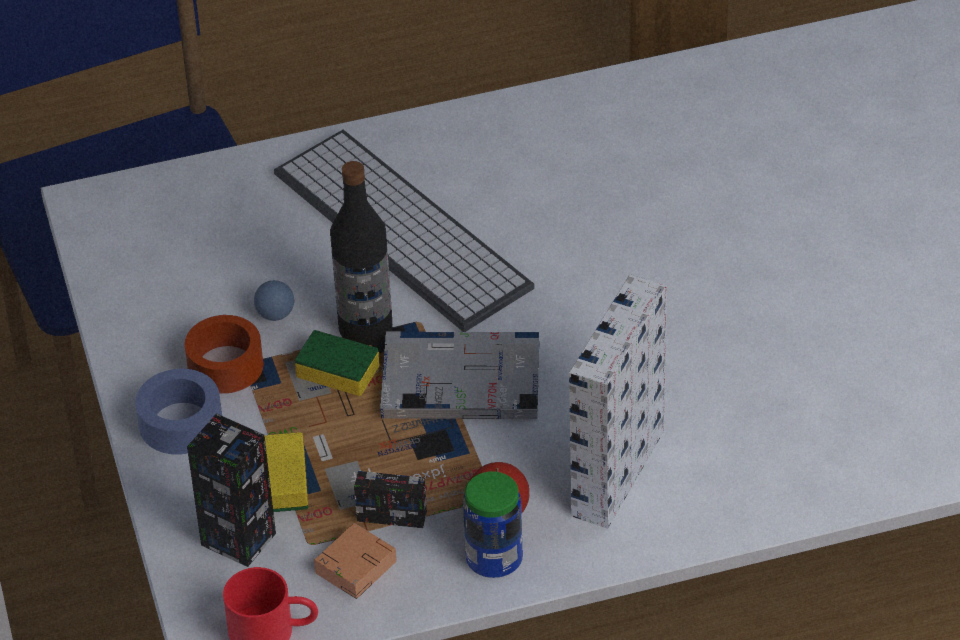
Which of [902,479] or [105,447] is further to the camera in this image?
[105,447]

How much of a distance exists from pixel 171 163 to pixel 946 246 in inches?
44.82

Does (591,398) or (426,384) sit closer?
(591,398)

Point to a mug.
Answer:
[262, 606]

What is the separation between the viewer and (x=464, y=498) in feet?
13.466

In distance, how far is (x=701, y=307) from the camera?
449.3cm

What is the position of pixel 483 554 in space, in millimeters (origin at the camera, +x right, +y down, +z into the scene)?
(4, 301, 4125)

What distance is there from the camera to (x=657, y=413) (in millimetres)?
4273

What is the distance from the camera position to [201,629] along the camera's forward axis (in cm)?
411.7

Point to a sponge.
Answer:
[337,362]

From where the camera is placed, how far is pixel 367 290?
14.378ft

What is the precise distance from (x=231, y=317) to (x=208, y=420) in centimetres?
18.9

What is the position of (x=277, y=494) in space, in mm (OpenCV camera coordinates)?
(-267, 230, 4225)

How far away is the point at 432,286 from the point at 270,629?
2.182 ft

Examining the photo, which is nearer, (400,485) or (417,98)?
(400,485)

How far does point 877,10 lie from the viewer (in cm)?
492.5

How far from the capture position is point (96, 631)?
5326 mm

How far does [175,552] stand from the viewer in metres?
4.209

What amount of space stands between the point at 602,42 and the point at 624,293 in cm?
225.9
